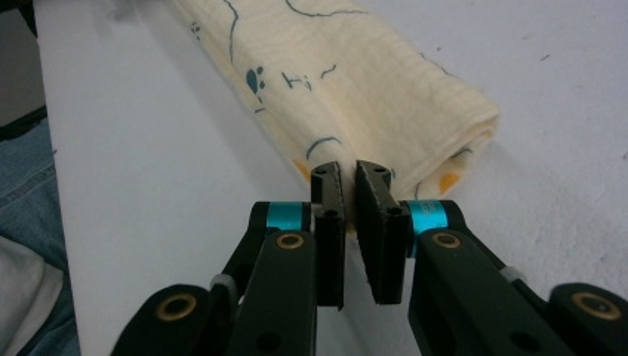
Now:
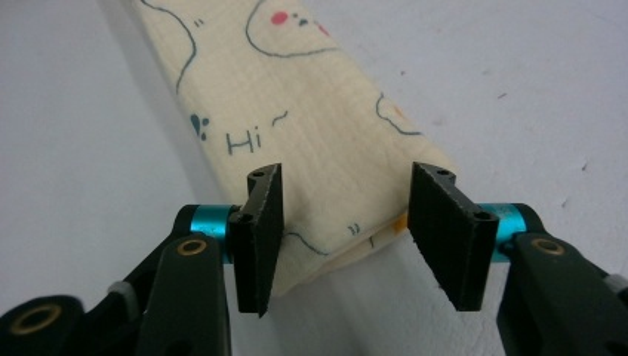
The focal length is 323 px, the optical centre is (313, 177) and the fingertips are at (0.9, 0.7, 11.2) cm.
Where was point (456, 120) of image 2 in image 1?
[499, 87]
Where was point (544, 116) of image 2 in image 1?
[594, 71]
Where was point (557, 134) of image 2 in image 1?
[612, 87]
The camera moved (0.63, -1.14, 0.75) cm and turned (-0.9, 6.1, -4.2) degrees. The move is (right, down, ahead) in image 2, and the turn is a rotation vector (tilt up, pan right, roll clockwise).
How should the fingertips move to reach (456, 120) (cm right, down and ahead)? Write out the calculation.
Same point in image 1: (499, 87)
Lens distortion: small
With the camera's turn undone = (499, 87) rotated by (0.9, -6.1, 4.2) degrees = (462, 98)
Shift in y = 98 - 120 = -22 px
Pixels from centre = 98 - 177 = -79 px
Depth = (focal length * move down - pixels from centre * move ahead) / shift = (323 * (-1.14) - (-79) * 0.75) / (-22) = (-368.22 - (-59.25)) / (-22) = -308.97 / (-22) = 14.0 cm
Right of the camera = (x - centre x) * depth / focal length = (456 - 313) * 14.0 / 323 = 6.2 cm
Down from the camera = (y - centre y) * depth / focal length = (120 - 177) * 14.0 / 323 = -2.5 cm
From the fingertips = (right, down, depth) - fingertips = (6.2, -2.5, 14.0) - (0.9, 0.7, 11.2) = (5.3, -3.2, 2.8) cm
Between the fingers? no
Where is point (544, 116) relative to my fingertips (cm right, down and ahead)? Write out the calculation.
Same point in image 1: (594, 71)
Lens distortion: small
With the camera's turn undone = (594, 71) rotated by (0.9, -6.1, 4.2) degrees = (546, 92)
Shift in y = 92 - 116 = -24 px
Pixels from centre = 92 - 177 = -85 px
Depth = (focal length * move down - pixels from centre * move ahead) / shift = (323 * (-1.14) - (-85) * 0.75) / (-24) = (-368.22 - (-63.75)) / (-24) = -304.47 / (-24) = 12.7 cm
Right of the camera = (x - centre x) * depth / focal length = (544 - 313) * 12.7 / 323 = 9.1 cm
Down from the camera = (y - centre y) * depth / focal length = (116 - 177) * 12.7 / 323 = -2.4 cm
From the fingertips = (right, down, depth) - fingertips = (9.1, -2.4, 12.7) - (0.9, 0.7, 11.2) = (8.2, -3.1, 1.5) cm
Between the fingers? no
